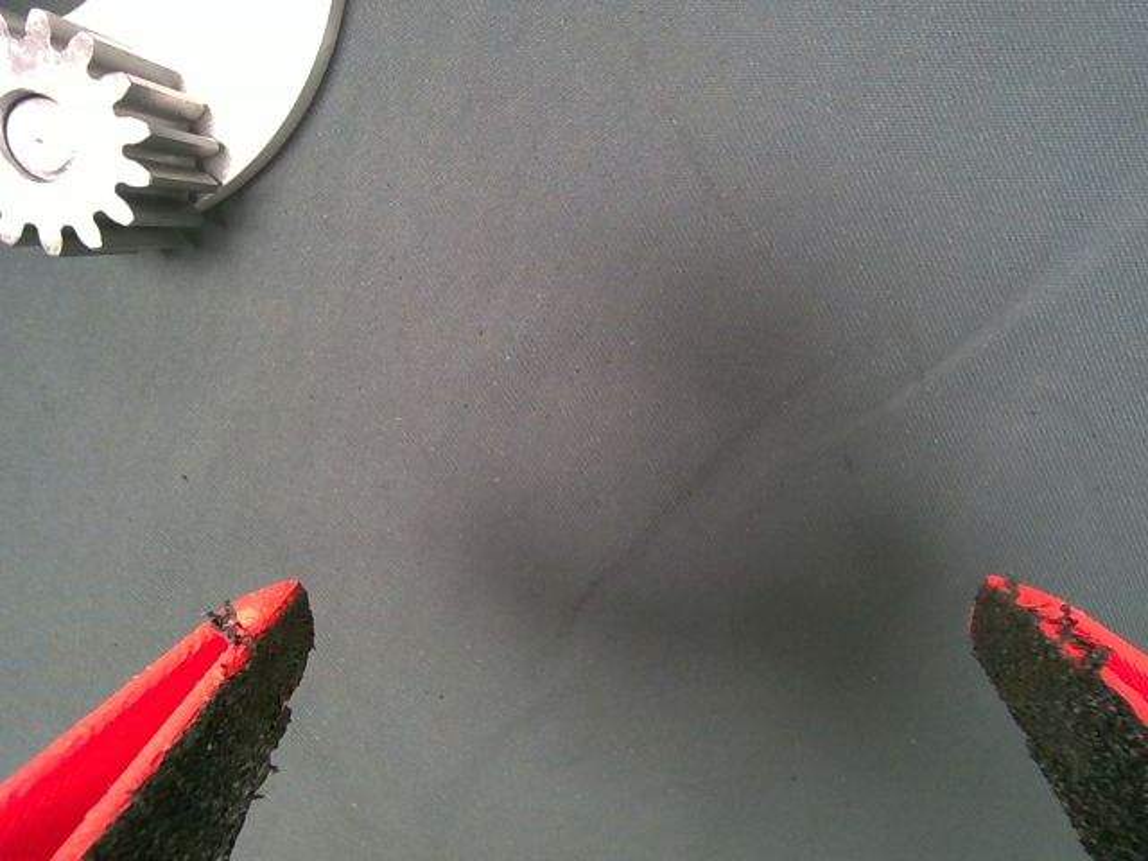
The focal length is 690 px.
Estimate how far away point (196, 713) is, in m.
0.069
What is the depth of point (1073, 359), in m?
0.173
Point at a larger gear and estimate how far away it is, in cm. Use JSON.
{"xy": [101, 147], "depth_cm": 12.9}
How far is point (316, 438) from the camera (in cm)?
18.1
